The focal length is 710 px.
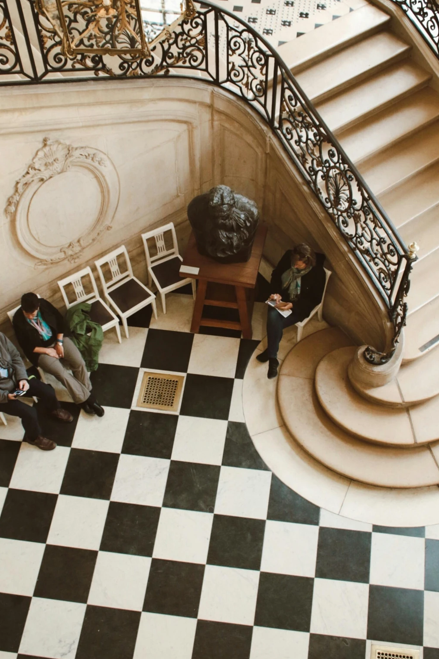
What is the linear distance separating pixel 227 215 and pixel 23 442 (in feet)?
8.36

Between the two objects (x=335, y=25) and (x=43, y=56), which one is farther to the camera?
(x=335, y=25)

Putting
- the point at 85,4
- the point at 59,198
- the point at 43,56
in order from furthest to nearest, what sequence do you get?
the point at 59,198 > the point at 43,56 > the point at 85,4

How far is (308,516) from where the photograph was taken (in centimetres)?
559

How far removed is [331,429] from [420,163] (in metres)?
2.57

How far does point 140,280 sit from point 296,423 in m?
2.17

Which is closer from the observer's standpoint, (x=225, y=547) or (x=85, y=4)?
(x=85, y=4)

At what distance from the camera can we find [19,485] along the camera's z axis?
5.81 m

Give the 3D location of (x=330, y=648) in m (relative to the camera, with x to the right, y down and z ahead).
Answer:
(0.77, 2.21, 5.05)

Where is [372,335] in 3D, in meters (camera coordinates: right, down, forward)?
(1.32, 0.05, 6.13)

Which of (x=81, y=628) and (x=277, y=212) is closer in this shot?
(x=81, y=628)

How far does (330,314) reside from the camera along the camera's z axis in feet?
21.6

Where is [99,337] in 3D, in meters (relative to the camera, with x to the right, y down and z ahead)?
(-1.04, 0.06, 6.21)

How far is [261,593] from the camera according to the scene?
5.27 m

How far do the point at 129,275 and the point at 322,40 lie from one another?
2896 mm

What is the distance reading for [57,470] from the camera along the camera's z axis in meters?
5.87

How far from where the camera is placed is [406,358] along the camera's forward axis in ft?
19.3

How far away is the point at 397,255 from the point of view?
5333 mm

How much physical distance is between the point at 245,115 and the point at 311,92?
32.1 inches

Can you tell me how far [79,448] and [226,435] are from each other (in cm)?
123

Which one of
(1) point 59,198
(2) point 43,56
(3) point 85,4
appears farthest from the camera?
(1) point 59,198

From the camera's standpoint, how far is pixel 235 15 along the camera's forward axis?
5189 millimetres

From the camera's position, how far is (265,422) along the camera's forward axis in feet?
20.0
